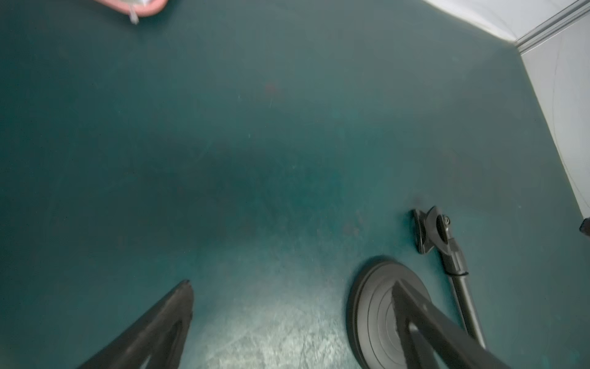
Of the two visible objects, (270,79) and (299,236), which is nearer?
(299,236)

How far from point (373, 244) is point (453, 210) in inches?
6.57

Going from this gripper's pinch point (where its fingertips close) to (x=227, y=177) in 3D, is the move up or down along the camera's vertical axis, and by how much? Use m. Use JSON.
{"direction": "up", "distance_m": 0.053}

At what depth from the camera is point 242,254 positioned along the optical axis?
0.199m

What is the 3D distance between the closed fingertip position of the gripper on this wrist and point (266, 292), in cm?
11.7

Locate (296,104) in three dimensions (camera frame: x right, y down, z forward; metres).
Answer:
(0.006, -0.091, 0.264)

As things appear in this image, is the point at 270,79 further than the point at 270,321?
Yes

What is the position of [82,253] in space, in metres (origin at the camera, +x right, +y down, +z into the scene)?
(-0.163, 0.053, 0.159)

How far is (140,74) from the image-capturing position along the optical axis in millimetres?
206

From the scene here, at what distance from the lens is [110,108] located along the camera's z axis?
190mm

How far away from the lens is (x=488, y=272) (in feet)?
1.019

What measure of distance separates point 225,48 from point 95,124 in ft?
0.505

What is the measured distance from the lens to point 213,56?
0.240 m

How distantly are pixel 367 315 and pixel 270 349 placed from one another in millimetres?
102

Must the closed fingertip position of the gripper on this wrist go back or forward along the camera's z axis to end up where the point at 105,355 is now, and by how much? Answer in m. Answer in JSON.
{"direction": "back", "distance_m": 0.038}

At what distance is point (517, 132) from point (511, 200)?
0.177 m

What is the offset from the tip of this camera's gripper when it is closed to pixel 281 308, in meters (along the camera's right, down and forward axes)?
(-0.011, 0.065, 0.103)

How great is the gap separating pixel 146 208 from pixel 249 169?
97 mm

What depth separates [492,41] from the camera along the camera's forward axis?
20.73 inches

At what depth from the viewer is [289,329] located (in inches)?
7.74

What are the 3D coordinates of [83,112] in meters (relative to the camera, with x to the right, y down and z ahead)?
(-0.185, -0.056, 0.181)

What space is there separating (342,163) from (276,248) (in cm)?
13.0

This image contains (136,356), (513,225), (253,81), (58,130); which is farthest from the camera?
(513,225)

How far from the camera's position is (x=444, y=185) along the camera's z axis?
0.325 metres

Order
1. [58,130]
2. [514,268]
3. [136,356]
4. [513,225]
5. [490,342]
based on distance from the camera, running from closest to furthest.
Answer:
[136,356], [58,130], [490,342], [514,268], [513,225]

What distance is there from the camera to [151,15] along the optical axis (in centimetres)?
22.5

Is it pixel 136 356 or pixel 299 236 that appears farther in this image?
pixel 299 236
